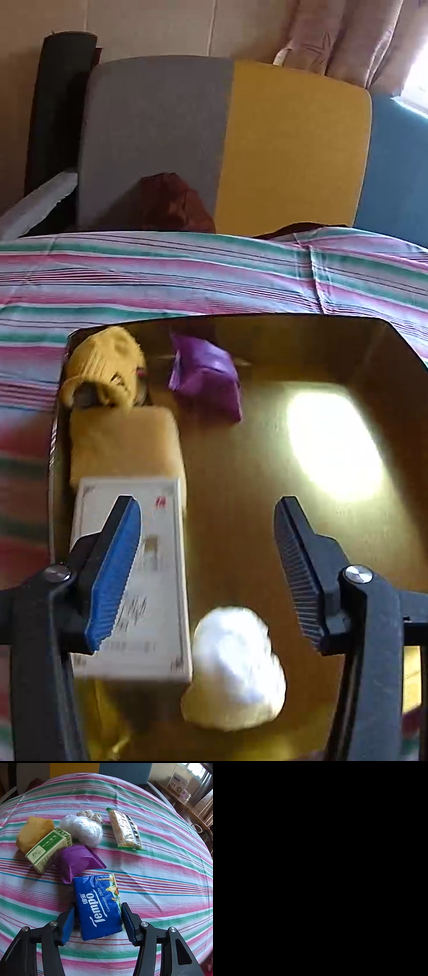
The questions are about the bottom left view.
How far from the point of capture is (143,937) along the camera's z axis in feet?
0.205

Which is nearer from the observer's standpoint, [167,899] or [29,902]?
[29,902]

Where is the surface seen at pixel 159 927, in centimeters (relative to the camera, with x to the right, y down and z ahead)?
(9.2, 9.4, 13.3)

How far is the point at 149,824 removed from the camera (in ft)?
0.756

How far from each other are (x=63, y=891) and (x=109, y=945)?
0.102m

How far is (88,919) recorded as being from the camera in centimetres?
9.3

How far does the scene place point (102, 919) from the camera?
3.79 inches

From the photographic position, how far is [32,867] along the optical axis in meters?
0.134

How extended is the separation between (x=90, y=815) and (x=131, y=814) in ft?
0.395

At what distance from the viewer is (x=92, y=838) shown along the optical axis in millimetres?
147

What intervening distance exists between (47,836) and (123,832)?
4.83 inches

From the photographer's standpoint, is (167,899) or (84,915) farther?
(167,899)

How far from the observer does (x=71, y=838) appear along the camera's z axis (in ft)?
0.466

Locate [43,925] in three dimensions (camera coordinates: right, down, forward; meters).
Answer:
(-0.087, 0.077, 0.103)

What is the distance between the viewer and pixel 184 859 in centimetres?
21.3

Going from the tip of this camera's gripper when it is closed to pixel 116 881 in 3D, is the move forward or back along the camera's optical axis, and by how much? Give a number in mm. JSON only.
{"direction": "forward", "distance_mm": 27}

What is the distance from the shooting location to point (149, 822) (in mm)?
233

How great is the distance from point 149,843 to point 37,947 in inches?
11.00

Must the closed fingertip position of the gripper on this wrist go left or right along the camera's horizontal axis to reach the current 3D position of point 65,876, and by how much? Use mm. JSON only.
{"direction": "left", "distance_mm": 42}

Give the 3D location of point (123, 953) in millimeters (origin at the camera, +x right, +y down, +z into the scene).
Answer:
(28, 120, 108)

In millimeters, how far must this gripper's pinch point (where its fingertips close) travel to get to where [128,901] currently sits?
46

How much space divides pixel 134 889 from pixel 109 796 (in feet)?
0.850

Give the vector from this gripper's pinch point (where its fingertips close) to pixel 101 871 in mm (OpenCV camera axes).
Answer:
(2, -43, 29)

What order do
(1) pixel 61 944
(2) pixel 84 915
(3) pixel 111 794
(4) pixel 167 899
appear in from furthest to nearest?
(3) pixel 111 794, (4) pixel 167 899, (2) pixel 84 915, (1) pixel 61 944

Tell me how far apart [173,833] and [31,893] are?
0.376m

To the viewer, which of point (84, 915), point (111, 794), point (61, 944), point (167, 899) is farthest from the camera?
point (111, 794)

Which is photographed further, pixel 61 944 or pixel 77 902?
pixel 77 902
